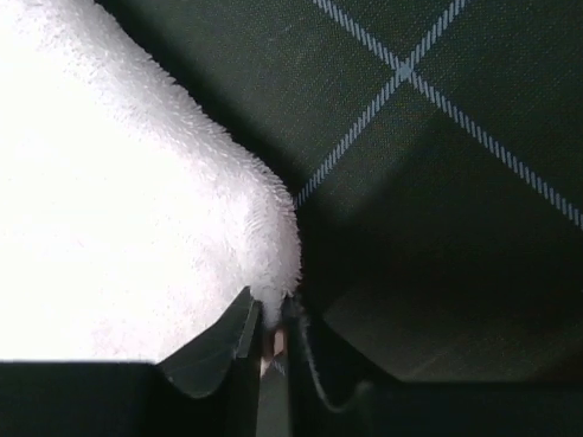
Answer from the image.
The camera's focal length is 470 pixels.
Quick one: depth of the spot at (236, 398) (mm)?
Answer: about 83 mm
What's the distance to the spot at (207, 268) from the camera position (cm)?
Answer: about 16.5 cm
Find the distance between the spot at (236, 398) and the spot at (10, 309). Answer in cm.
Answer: about 18.3 cm
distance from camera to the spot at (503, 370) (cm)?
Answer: about 14.1 cm
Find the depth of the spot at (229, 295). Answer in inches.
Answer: about 6.5 in
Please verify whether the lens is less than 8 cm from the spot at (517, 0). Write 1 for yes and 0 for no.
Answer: 0
